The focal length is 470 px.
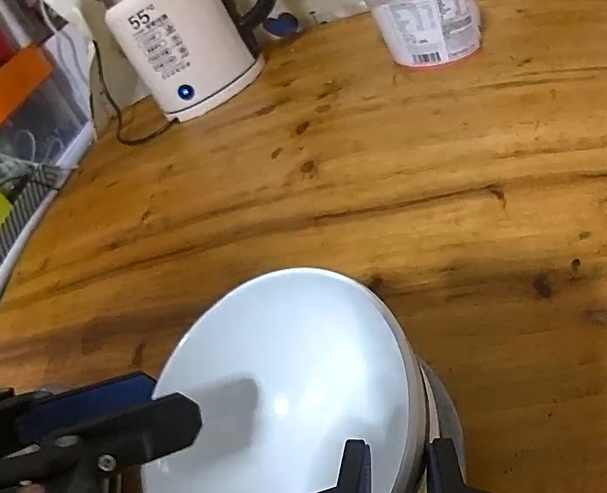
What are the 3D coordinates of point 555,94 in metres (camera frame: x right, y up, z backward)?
(0.184, 0.126, -0.306)

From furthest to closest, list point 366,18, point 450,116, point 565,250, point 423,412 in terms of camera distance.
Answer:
point 366,18 → point 450,116 → point 565,250 → point 423,412

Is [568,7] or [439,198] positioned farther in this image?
[568,7]

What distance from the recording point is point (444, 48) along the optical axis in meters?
0.377

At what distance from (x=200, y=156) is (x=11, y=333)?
0.931 ft

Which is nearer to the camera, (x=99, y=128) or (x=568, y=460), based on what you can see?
(x=568, y=460)

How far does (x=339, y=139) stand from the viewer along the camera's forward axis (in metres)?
0.370

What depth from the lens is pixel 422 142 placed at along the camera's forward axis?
324 millimetres

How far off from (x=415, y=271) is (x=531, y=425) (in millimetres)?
107

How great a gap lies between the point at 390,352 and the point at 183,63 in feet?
1.546

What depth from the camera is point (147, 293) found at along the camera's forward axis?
0.349 m

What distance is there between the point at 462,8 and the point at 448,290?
0.267m

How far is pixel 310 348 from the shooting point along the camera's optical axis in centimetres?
16.7

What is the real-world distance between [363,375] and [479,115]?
0.246 metres

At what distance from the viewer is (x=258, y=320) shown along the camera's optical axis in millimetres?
173

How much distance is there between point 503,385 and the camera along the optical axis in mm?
183

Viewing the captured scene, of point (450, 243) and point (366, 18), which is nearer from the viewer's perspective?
point (450, 243)

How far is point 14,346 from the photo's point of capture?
419mm

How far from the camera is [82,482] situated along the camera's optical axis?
0.105 metres

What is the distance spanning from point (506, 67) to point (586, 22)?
0.447 feet

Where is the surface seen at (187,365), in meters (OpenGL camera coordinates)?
(-0.046, -0.044, -0.174)

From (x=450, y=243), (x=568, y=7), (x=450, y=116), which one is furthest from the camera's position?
(x=568, y=7)

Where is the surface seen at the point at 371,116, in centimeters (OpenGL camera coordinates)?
(5.3, 10.9, -37.5)
